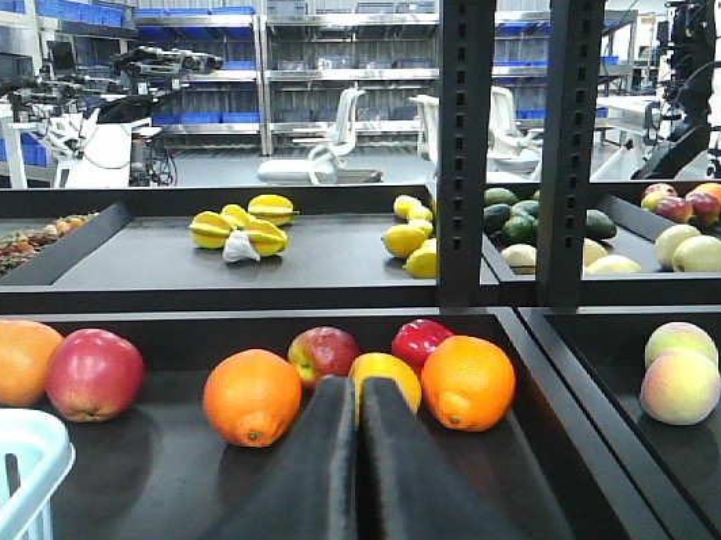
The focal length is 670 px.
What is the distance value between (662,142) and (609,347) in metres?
1.948

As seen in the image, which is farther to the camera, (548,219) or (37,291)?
(37,291)

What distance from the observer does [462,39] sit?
2.384ft

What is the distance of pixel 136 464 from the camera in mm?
633

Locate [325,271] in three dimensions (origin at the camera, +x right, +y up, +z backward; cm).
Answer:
(-5.8, -0.2, -116.3)

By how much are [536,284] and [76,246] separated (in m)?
0.847

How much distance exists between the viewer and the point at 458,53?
73.6cm

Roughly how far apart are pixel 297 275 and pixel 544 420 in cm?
61.8

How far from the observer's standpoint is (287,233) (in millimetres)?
1411

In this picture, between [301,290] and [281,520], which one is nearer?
[281,520]

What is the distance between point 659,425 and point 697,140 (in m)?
1.909

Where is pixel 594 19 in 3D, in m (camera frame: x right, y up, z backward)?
(0.249, 0.267, -0.715)

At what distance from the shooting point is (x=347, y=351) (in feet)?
2.386

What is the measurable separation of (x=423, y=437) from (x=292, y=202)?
57.94 inches

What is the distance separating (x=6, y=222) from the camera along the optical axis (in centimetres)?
152.4

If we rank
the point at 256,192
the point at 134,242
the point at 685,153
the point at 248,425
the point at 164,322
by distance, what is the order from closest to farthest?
1. the point at 248,425
2. the point at 164,322
3. the point at 134,242
4. the point at 256,192
5. the point at 685,153

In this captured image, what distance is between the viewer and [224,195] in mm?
1545

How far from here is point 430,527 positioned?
73 millimetres

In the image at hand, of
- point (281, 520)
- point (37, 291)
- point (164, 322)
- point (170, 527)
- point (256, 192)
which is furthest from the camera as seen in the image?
point (256, 192)

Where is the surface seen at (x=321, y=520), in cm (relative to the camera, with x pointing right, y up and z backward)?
(-0.4, -2.7, -7.4)

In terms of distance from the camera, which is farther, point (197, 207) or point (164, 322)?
point (197, 207)

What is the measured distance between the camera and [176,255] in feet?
4.197

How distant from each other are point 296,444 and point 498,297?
0.831m
